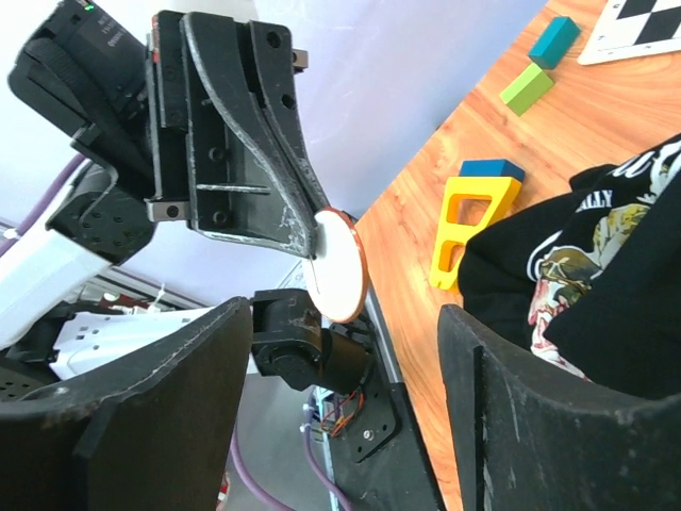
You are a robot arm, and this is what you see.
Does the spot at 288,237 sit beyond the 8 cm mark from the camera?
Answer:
Yes
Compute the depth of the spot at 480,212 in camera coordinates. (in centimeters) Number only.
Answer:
48.6
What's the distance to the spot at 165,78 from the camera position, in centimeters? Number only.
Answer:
20.6
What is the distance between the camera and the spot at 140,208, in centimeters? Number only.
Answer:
30.9
